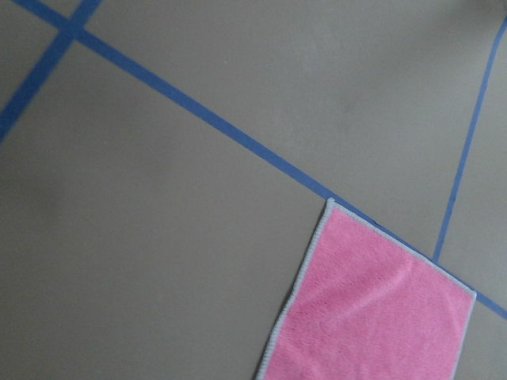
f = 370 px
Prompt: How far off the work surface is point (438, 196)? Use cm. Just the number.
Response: 0.0

